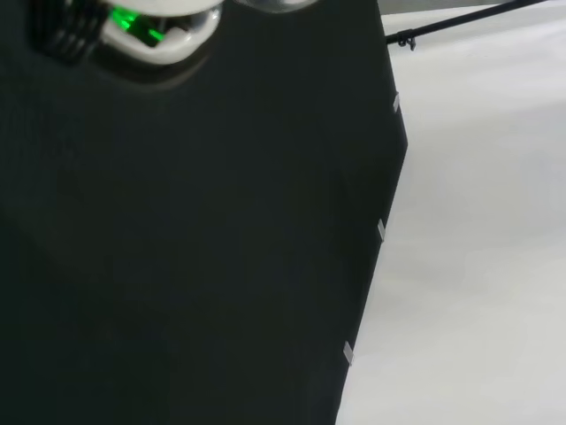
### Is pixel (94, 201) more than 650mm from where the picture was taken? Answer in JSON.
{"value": false}

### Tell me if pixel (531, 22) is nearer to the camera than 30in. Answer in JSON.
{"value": false}

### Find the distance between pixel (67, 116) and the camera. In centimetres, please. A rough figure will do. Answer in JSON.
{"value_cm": 36}

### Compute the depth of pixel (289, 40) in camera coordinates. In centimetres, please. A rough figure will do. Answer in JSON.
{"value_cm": 65}

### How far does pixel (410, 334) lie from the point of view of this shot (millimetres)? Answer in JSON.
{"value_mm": 884}

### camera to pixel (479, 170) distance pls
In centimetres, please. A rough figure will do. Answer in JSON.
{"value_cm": 105}

